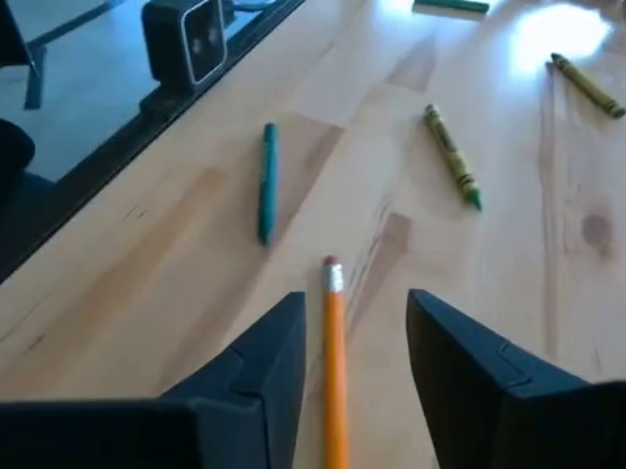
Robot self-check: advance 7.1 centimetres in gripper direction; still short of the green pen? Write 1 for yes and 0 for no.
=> 1
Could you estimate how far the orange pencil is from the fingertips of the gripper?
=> Approx. 6.0 centimetres
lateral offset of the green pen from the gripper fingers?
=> Left: 3.3 centimetres
